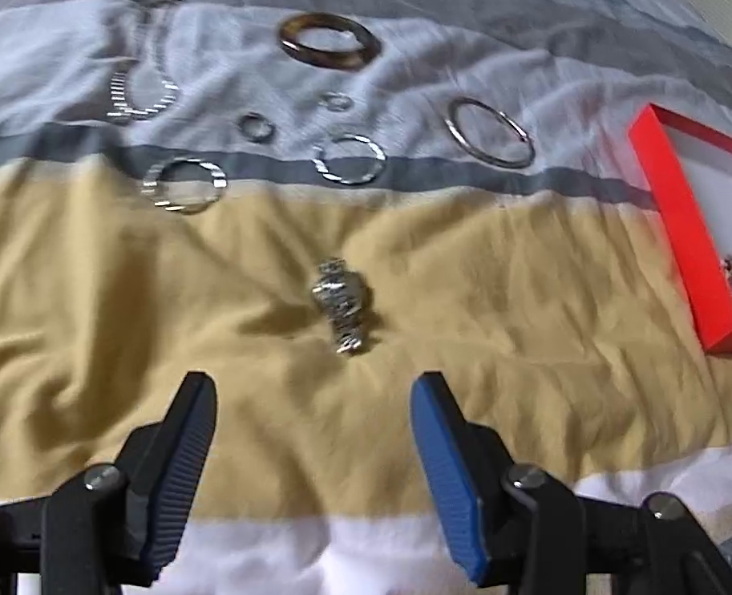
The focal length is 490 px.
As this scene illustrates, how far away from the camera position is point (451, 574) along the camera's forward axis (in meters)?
0.161

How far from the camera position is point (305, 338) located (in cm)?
20.6

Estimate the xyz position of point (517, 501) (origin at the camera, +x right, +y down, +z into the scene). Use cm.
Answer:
(2.7, 3.5, 7.8)

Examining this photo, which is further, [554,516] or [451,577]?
[451,577]

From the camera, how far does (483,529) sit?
0.074 meters

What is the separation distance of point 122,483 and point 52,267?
164mm

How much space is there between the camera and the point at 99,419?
0.171 metres

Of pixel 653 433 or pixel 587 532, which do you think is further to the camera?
pixel 653 433

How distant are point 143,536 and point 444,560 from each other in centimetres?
13.7

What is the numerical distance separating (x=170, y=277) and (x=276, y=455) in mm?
90

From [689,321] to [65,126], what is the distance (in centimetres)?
40.0

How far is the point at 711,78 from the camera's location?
0.535m

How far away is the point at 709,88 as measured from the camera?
506 millimetres

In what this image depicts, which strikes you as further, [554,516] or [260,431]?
[260,431]

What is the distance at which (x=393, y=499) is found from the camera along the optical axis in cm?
17.8

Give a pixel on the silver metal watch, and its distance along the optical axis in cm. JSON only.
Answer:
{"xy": [342, 303], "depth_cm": 22.2}

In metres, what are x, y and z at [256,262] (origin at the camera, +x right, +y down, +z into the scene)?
(-0.050, -0.016, 0.221)

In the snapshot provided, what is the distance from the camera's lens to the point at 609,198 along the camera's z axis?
31.4cm
